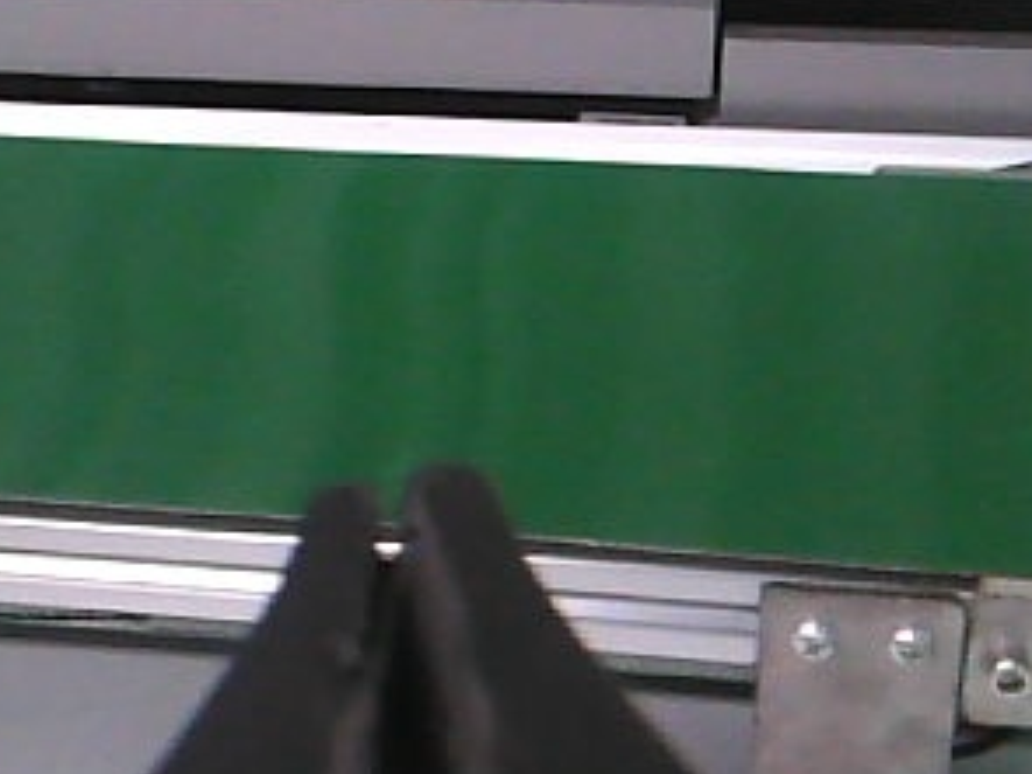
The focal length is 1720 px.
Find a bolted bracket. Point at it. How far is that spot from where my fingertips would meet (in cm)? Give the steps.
Where the fingertips would meet: pixel (425, 611), depth: about 11.7 cm
Bolted bracket: pixel (865, 684), depth: about 29.8 cm
Forward = object depth - fingertip depth = 29.8 - 11.7 = 18.1 cm
Right of the fingertips: about 8.1 cm
Down from the fingertips: about 6.2 cm
Straight-line distance = sqrt(forward^2 + right^2 + down^2) = sqrt(18.1^2 + 8.1^2 + 6.2^2) = 20.8 cm
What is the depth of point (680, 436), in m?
0.330
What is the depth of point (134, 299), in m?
0.380
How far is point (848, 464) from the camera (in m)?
0.320
